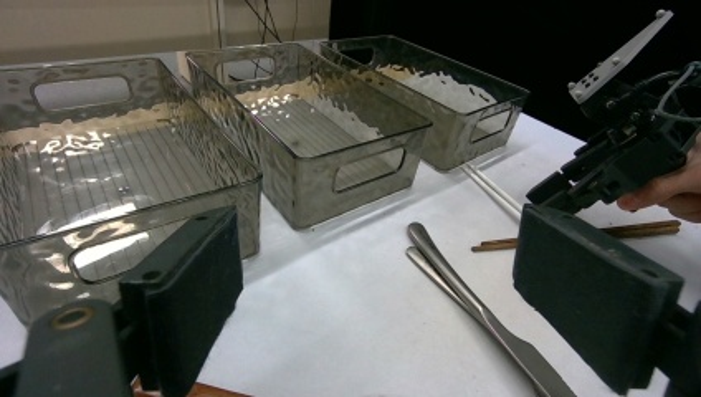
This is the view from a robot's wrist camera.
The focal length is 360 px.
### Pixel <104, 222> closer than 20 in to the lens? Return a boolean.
True

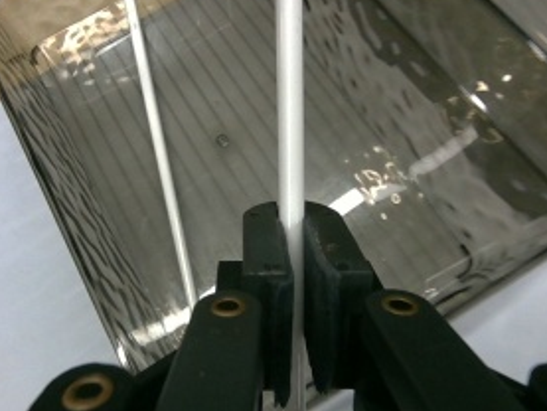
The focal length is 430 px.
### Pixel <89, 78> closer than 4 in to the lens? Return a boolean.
False

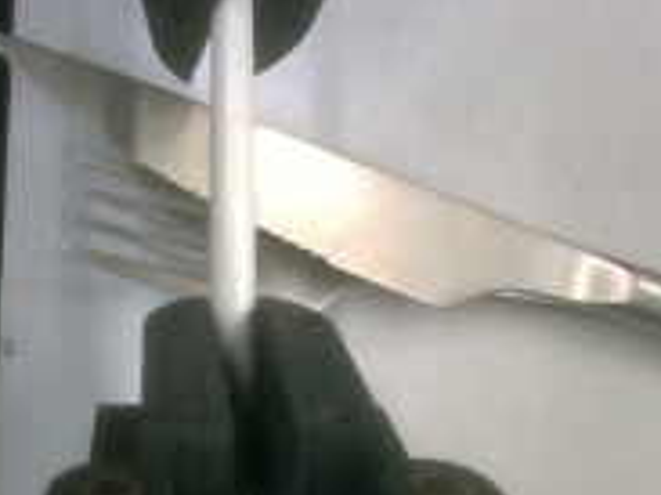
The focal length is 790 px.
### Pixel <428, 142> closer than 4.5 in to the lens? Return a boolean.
False

